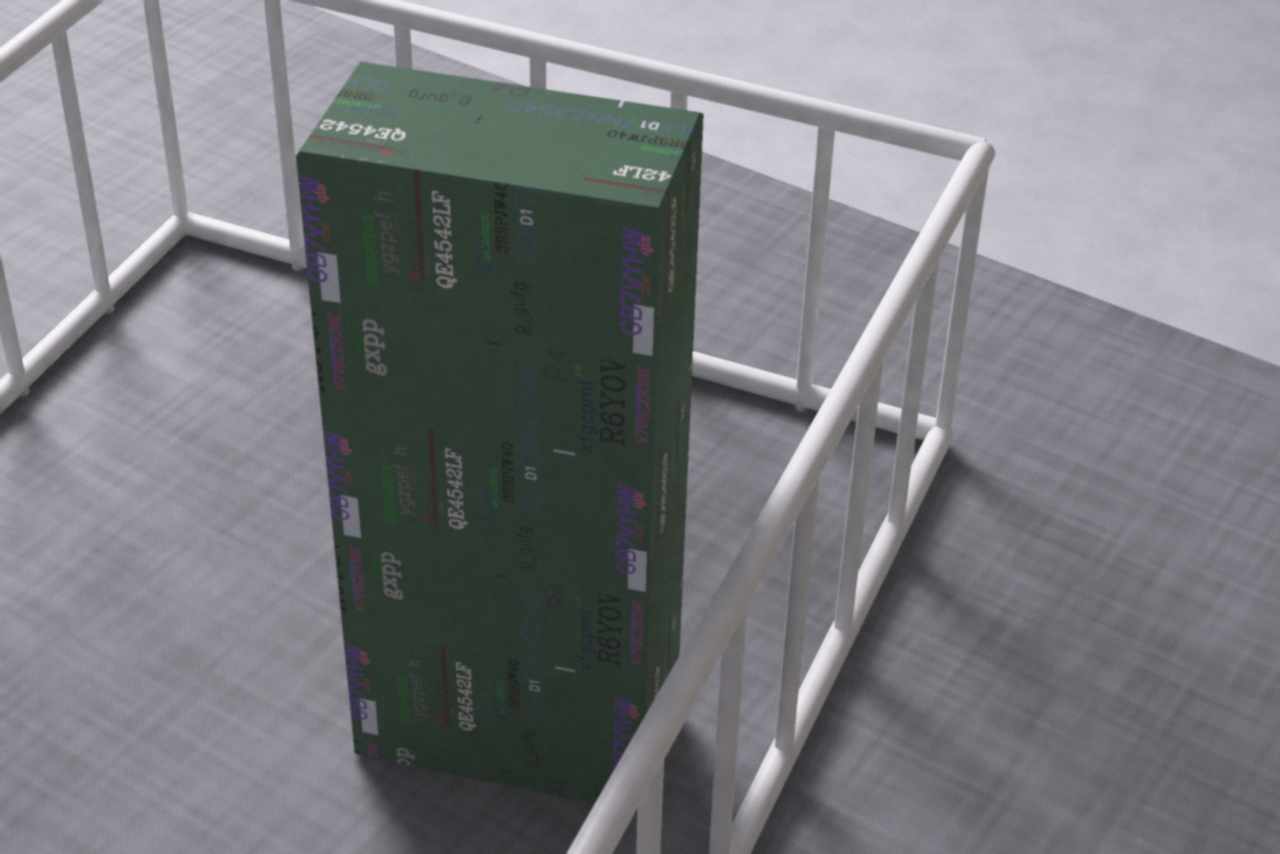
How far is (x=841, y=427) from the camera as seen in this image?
20.09 inches

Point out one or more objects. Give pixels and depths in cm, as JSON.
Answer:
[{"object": "box", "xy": [503, 414], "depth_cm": 48.4}]

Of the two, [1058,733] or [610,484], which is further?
[1058,733]

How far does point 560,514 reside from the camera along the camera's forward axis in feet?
1.637

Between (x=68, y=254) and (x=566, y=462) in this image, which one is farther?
(x=68, y=254)

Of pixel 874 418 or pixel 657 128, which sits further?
pixel 874 418

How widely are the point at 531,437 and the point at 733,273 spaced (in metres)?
0.270

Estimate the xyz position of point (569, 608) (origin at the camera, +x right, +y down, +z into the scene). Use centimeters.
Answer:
(-1.7, 4.4, 51.8)

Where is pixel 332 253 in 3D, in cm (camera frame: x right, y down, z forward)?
(-6.6, -3.8, 46.6)

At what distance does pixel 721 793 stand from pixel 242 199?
35.1 centimetres

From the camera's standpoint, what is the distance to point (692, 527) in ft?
2.116

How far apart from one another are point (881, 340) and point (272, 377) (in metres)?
0.240

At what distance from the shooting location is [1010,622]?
24.29 inches

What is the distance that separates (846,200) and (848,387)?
4.809 feet

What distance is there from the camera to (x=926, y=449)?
2.169 feet

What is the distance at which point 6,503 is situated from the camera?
647mm

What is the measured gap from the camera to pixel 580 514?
0.497m

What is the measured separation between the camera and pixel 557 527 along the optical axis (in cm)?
50.2
